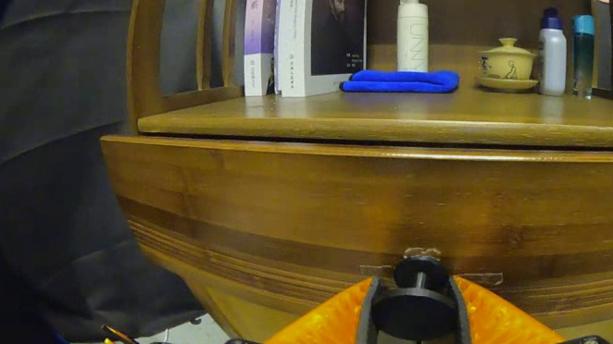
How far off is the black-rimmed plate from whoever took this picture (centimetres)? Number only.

Not in the image.

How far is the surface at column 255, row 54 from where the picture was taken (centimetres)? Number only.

38.6

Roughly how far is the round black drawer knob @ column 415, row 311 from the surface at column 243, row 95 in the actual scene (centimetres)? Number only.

38.1

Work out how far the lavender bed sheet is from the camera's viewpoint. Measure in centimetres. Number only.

Can't see any lavender bed sheet.

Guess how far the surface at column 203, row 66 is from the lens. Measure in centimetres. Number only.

34.4

